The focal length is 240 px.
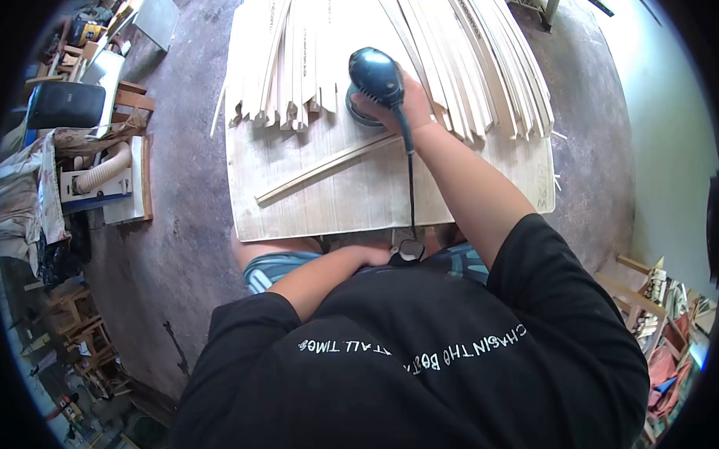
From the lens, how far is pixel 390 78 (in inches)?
11.65

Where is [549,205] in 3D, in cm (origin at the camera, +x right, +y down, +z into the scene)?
(44.3, -4.6, 43.0)

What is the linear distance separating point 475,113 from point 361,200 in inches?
11.41

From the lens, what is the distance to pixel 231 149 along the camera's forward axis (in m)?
0.480

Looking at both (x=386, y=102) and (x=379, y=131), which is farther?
(x=379, y=131)

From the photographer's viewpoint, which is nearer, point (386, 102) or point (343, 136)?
point (386, 102)

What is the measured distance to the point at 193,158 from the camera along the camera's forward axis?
42.90 inches

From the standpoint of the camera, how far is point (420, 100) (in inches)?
13.31

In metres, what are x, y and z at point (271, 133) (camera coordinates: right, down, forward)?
(-0.187, -0.195, 0.460)

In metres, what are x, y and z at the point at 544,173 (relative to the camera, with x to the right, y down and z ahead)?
(0.419, -0.118, 0.417)

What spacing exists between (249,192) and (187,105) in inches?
46.34

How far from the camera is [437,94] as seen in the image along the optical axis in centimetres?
39.7

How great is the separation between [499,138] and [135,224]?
6.941ft

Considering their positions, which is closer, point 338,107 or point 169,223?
point 338,107

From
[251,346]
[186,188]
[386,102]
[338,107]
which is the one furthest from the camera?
[186,188]

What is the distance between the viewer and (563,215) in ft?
3.067

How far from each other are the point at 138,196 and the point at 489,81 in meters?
1.896

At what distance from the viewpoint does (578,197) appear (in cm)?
93.0

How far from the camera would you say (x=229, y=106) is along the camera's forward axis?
443 mm

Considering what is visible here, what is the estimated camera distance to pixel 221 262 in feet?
3.760

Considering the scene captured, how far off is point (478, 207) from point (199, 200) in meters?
1.351

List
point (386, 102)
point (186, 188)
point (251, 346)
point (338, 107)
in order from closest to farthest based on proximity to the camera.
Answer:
1. point (251, 346)
2. point (386, 102)
3. point (338, 107)
4. point (186, 188)

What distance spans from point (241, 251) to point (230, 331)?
322mm
